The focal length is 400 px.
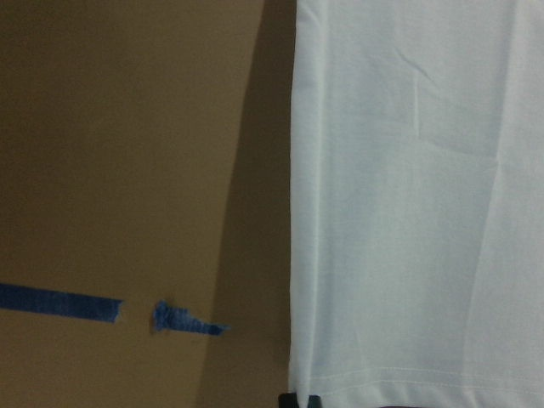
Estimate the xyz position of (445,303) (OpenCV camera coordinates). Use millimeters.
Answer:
(97, 54, 221)

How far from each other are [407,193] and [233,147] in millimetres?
98

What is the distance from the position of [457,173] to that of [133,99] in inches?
6.94

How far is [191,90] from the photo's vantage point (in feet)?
0.605

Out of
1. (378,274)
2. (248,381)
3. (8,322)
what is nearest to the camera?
(8,322)

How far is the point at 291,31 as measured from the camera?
0.198 meters

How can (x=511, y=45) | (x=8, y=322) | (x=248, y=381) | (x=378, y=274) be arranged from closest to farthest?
(x=8, y=322) → (x=248, y=381) → (x=378, y=274) → (x=511, y=45)

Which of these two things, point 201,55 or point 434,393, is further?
point 434,393

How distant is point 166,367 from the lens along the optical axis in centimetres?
17.9

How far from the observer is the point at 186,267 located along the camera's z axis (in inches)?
7.18

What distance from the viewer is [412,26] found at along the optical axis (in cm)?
21.8

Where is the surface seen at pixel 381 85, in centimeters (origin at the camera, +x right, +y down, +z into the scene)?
(5.9, -6.5, 21.3)

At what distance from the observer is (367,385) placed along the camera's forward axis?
207mm

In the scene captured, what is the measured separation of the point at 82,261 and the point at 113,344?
0.039 meters

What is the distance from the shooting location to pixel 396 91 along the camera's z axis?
21.5cm

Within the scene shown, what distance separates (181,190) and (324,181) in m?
0.071

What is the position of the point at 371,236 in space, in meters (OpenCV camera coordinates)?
(0.052, 0.016, 0.209)

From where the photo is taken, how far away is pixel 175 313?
0.181 m

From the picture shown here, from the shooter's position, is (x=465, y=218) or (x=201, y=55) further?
(x=465, y=218)

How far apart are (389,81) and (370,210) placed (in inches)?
2.81

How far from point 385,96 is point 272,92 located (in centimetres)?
6.4

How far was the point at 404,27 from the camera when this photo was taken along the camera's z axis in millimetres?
217

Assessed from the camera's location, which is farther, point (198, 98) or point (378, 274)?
point (378, 274)
